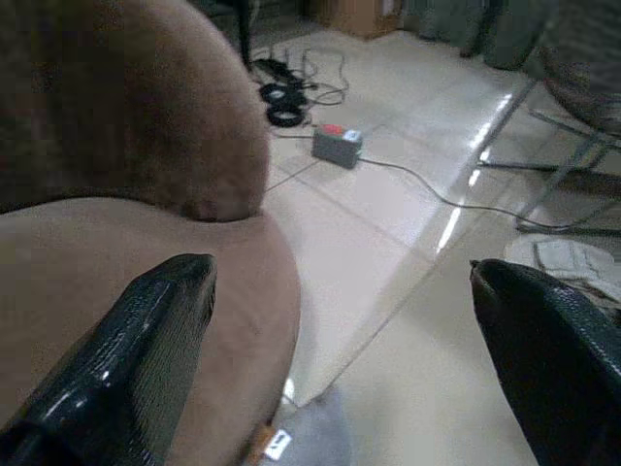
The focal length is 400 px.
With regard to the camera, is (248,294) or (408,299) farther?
(408,299)

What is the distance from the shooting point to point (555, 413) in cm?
6.9

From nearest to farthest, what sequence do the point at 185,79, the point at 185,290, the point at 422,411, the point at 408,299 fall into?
1. the point at 185,290
2. the point at 185,79
3. the point at 422,411
4. the point at 408,299

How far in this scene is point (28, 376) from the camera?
38.8cm

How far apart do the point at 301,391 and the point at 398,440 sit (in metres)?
0.212

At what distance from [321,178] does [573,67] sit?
0.761 m

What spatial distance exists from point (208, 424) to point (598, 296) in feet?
3.266

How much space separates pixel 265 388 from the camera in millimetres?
461

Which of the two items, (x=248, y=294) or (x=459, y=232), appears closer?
(x=248, y=294)

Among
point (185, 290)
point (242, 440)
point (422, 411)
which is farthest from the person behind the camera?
point (422, 411)

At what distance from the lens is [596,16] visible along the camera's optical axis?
2.987 feet

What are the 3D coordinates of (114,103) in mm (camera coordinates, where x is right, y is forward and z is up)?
(-272, 538, 179)

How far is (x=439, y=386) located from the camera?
0.856 m

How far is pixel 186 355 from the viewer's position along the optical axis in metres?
0.084

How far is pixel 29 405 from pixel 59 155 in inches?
25.51

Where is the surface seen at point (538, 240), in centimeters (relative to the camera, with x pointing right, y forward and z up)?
(66.7, 116.5, -1.9)

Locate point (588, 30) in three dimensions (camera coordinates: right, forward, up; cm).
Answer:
(66.0, 94.1, 48.8)

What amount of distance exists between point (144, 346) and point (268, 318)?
17.93 inches

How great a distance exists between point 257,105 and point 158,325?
523 millimetres

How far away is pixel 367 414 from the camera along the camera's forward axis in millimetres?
802

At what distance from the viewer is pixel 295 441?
429 millimetres

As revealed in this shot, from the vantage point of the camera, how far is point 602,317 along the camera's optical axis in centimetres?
6.8
